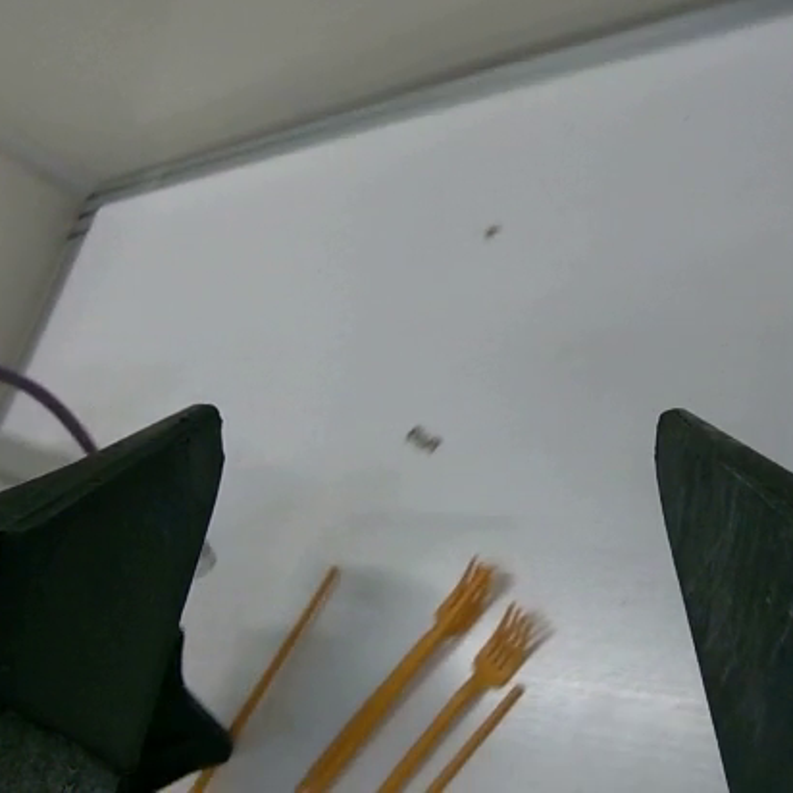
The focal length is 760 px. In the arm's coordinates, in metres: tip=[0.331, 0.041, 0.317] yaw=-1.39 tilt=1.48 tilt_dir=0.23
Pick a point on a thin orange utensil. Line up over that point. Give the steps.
Thin orange utensil: pixel (335, 572)
Spot straight below the gripper: (735, 666)
Gap right in the picture ≈ -0.246 m
Gap up in the picture ≈ 0.078 m
Picture right, in the arm's axes = (cos(yaw), sin(yaw)) = (cos(-1.39), sin(-1.39)) = (0.180, -0.984)
Picture up, in the arm's axes = (-sin(yaw), cos(yaw)) = (0.984, 0.180)
Move = gap right · picture right + gap up · picture up = -0.246 · (0.180, -0.984) + 0.078 · (0.984, 0.180) = (0.032, 0.256) m
New position = tip + move = (0.331, 0.041) + (0.032, 0.256) = (0.363, 0.297) m
Length of the move = √(0.032² + 0.256²) = 0.258 m
Lined up already (within 0.02 m)? 0.258 ≥ 0.02, so no
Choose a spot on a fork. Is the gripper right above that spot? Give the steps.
Fork: pixel (518, 634)
Spot straight below the gripper: (735, 666)
Gap right in the picture ≈ -0.114 m
Gap up in the picture ≈ 0.026 m
Picture right, in the arm's axes = (cos(yaw), sin(yaw)) = (cos(-1.39), sin(-1.39)) = (0.180, -0.984)
Picture up, in the arm's axes = (-sin(yaw), cos(yaw)) = (0.984, 0.180)
Move = gap right · picture right + gap up · picture up = -0.114 · (0.180, -0.984) + 0.026 · (0.984, 0.180) = (0.005, 0.117) m
New position = tip + move = (0.331, 0.041) + (0.005, 0.117) = (0.336, 0.158) m
Length of the move = √(0.005² + 0.117²) = 0.117 m
Lined up (within 0.02 m)? 0.117 ≥ 0.02, so no
